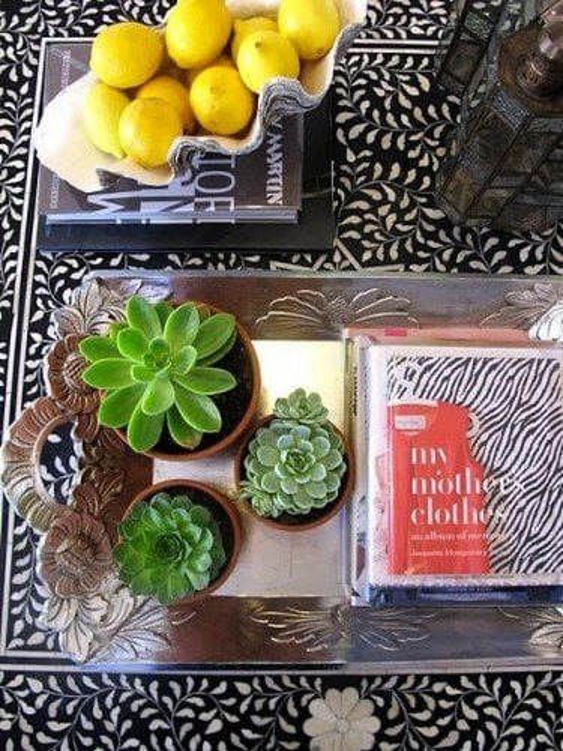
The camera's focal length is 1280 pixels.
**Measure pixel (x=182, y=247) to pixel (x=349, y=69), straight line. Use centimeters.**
Around 28.7 centimeters.

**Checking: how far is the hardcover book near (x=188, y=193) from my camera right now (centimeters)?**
136.1 centimeters from the camera.

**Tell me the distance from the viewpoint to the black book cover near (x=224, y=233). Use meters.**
1.390 meters or so.

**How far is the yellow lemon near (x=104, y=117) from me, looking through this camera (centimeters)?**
Looks like 128.6 centimeters.

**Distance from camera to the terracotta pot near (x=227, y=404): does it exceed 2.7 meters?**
no

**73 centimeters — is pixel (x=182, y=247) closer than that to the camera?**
no

